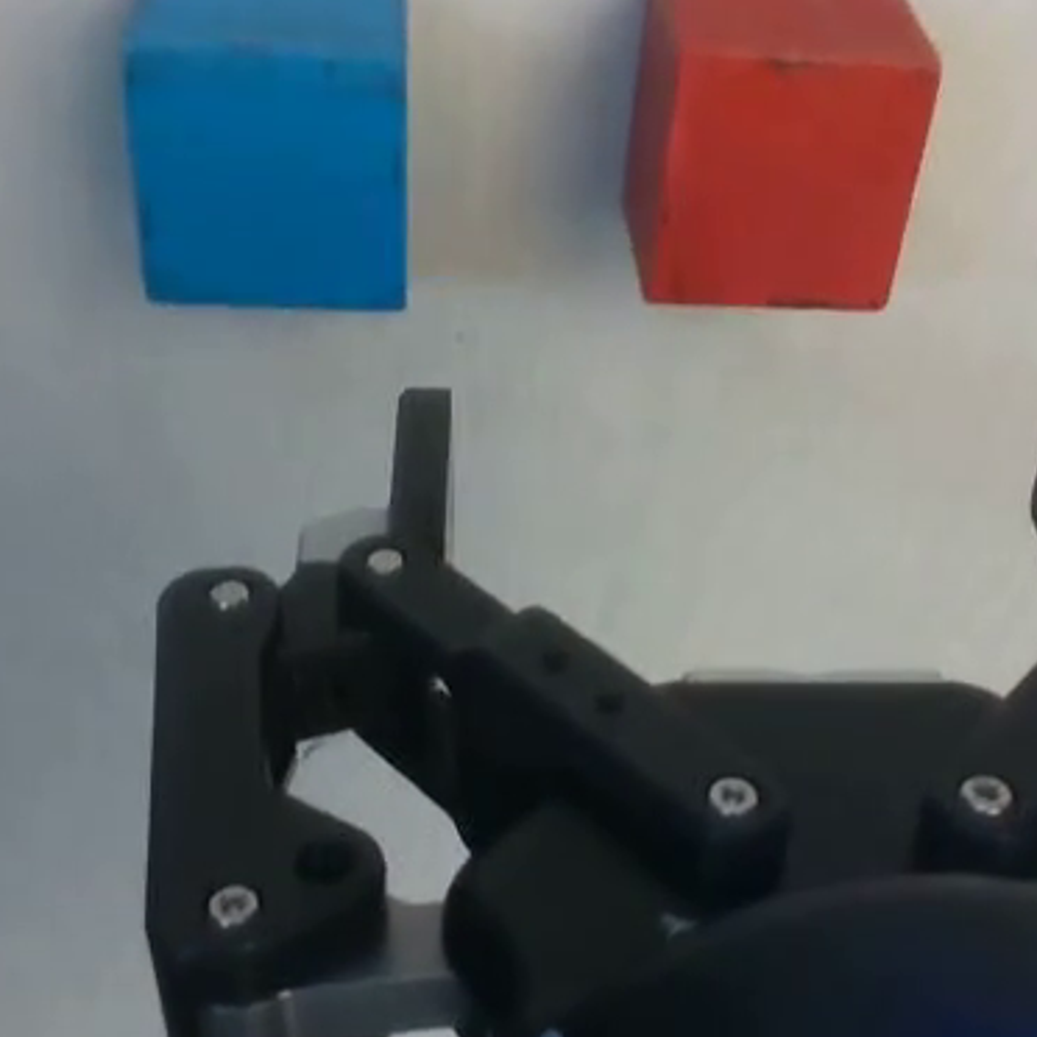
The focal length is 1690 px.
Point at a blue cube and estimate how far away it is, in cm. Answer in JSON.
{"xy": [269, 135], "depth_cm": 30.4}
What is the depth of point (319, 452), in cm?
40.6
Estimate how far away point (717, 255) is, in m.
0.324
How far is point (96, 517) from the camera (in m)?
0.414
